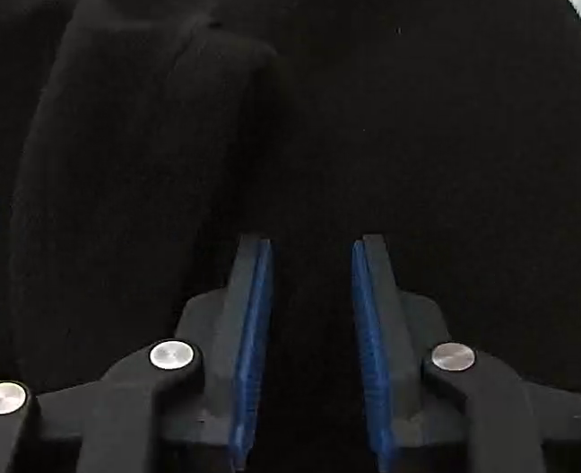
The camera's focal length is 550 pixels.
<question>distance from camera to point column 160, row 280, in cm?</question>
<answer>12.2 cm</answer>
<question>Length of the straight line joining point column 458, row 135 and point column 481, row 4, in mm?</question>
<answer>44 mm</answer>
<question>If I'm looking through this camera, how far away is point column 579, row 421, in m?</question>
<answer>0.068 m</answer>
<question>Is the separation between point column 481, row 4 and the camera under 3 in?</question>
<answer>Nope</answer>
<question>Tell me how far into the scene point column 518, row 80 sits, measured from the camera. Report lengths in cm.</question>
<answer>13.4 cm</answer>
